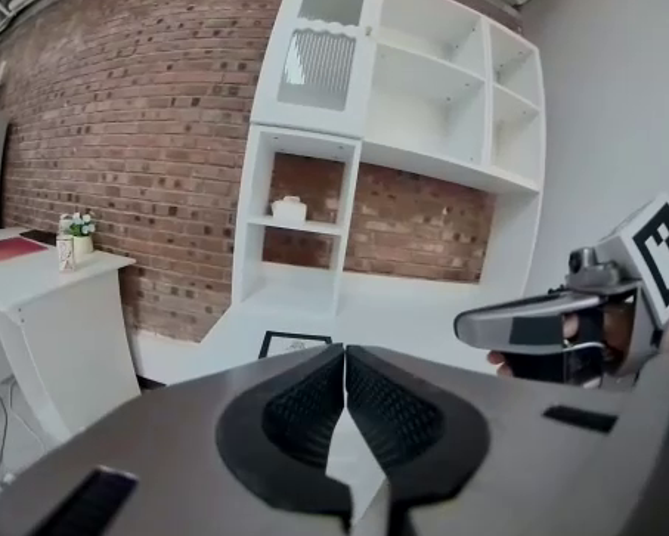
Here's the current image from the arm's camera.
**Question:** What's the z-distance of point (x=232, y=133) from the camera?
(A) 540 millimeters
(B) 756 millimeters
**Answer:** (B) 756 millimeters

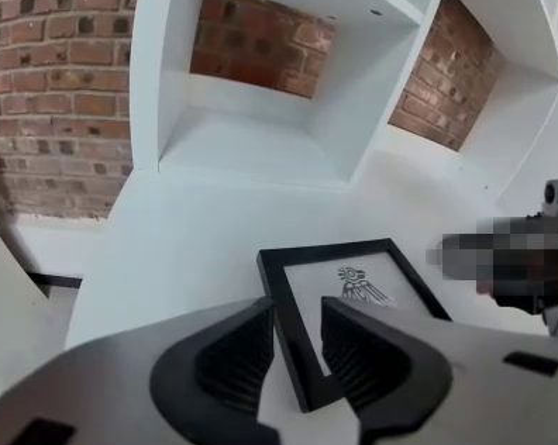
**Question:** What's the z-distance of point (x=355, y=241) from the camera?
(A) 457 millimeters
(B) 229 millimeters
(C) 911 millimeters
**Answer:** (B) 229 millimeters

